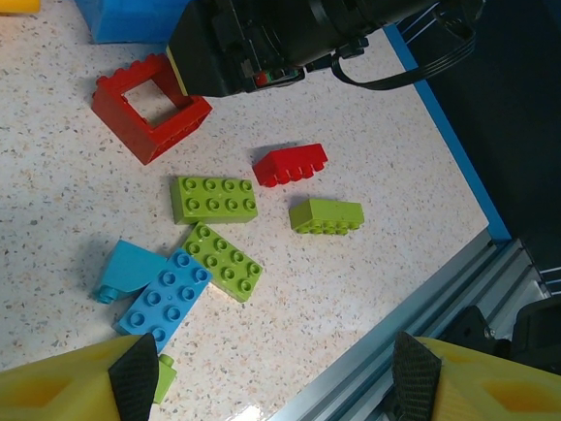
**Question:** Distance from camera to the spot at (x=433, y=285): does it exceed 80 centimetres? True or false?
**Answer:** false

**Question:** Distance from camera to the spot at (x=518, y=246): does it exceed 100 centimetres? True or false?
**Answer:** false

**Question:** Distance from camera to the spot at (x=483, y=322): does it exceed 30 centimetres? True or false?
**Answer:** true

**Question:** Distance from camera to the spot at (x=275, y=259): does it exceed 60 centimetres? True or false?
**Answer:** false

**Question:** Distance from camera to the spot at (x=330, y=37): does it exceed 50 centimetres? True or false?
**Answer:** false

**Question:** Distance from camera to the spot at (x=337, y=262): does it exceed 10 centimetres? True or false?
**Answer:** true

